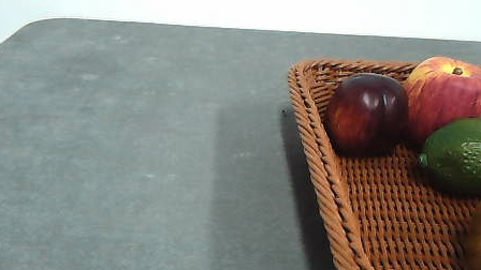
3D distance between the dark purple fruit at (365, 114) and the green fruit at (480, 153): 8.1 centimetres
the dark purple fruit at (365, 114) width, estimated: 6.1 centimetres
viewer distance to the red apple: 36.2 centimetres
